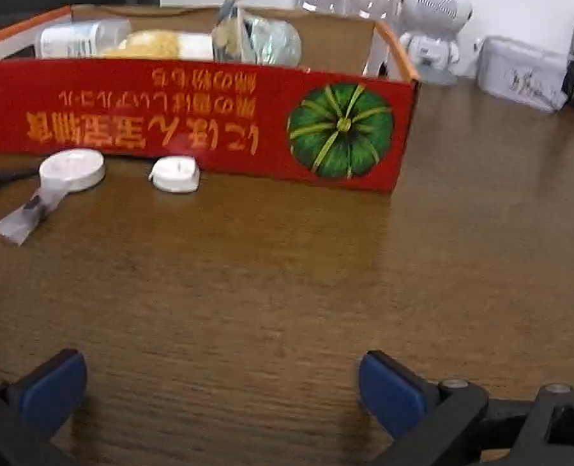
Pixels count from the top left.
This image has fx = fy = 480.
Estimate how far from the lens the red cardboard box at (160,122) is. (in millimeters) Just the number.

265

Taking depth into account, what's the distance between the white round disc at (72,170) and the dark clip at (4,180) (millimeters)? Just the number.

48

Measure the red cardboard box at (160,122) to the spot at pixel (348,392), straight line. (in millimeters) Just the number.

185

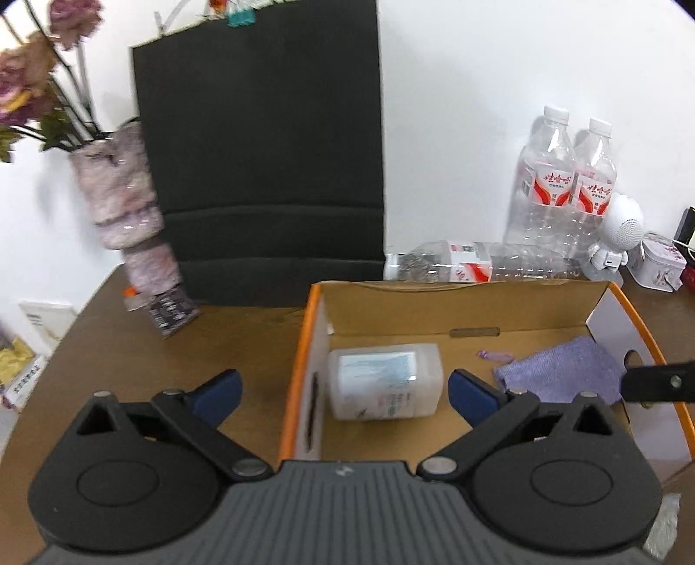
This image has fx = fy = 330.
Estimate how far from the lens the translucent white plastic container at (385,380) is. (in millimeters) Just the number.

238

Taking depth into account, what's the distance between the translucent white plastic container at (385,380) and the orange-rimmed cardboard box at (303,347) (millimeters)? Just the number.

67

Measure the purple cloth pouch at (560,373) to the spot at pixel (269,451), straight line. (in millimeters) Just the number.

287

